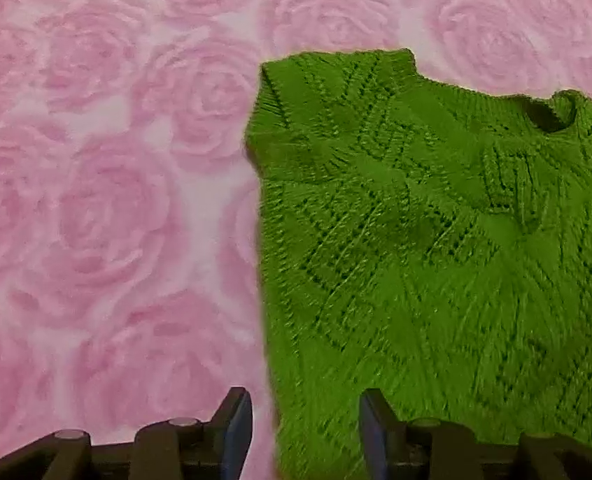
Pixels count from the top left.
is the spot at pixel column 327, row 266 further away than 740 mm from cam No
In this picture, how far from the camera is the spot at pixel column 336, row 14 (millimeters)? Approx. 447 mm
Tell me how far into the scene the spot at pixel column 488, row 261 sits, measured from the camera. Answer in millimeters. Approx. 293 mm
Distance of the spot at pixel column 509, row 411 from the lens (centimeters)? Approx. 25.2 cm
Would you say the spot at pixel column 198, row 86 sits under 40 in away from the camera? Yes
